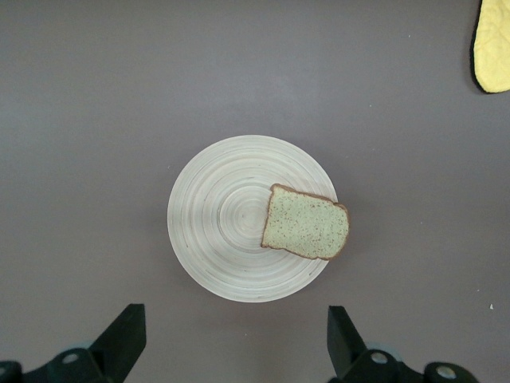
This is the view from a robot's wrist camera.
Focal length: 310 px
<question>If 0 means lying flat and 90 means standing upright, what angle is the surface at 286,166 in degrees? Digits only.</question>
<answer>20</answer>
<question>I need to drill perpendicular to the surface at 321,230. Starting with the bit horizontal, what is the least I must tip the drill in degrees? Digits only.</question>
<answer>75</answer>
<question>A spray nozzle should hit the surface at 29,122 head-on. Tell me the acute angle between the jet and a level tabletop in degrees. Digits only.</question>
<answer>90</answer>
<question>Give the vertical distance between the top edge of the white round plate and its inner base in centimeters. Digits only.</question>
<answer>2.8</answer>
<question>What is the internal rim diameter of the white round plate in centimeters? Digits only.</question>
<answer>27.2</answer>
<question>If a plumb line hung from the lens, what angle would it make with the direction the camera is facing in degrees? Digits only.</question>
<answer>9</answer>
